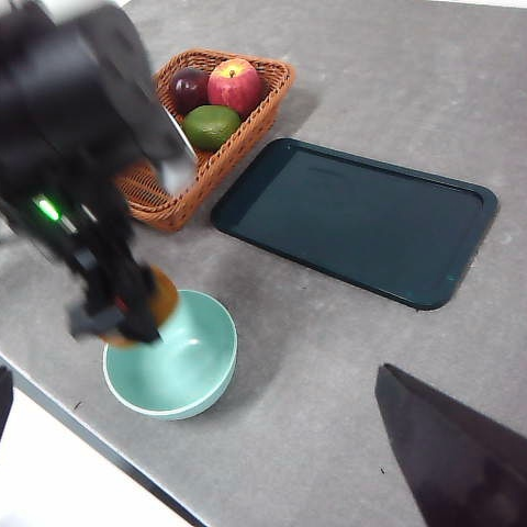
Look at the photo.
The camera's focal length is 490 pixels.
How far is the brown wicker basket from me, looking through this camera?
52.3 centimetres.
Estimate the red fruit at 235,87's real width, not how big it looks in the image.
6.7 centimetres.
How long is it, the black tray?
26.5 centimetres.
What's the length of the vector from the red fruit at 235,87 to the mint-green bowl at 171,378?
36.4 centimetres.
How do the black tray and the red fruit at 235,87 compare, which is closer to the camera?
The black tray.
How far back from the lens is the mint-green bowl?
46.0 centimetres.
